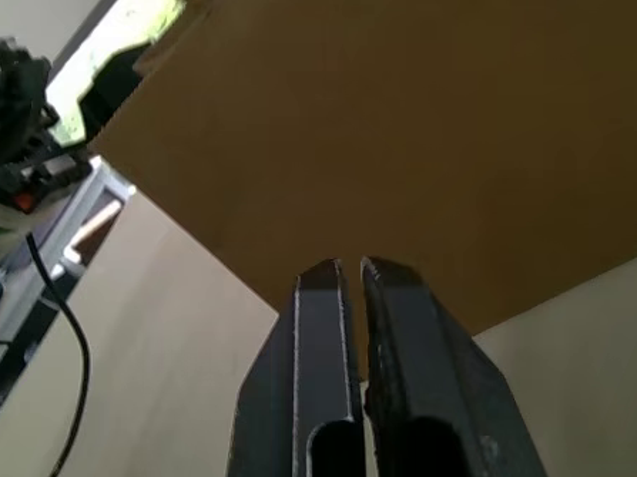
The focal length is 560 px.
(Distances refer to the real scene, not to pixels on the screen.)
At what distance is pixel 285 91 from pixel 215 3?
0.028 m

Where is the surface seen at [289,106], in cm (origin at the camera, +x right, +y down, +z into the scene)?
(-0.8, -3.6, 15.3)

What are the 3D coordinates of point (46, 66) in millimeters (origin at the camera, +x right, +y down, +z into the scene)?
(-127, -81, 259)

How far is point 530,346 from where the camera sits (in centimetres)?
18.6

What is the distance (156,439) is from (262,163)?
0.229m

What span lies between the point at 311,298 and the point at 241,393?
0.018 m

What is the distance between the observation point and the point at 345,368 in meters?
0.068

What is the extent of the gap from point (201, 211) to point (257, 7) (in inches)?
2.84

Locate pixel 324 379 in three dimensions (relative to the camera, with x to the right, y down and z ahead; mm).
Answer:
(1, 17, 66)

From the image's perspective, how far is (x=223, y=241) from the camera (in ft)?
0.634

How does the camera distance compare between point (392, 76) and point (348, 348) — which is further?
point (392, 76)

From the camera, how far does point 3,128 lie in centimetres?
26.8

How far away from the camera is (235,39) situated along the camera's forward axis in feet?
0.475

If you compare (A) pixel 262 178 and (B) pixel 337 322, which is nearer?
(B) pixel 337 322

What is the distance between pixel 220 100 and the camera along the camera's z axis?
0.509ft

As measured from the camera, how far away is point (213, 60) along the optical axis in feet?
0.488

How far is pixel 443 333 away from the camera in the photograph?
0.073 metres

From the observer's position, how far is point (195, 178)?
177 mm

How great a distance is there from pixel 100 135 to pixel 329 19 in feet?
0.281

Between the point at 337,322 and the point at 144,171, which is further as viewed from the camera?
the point at 144,171
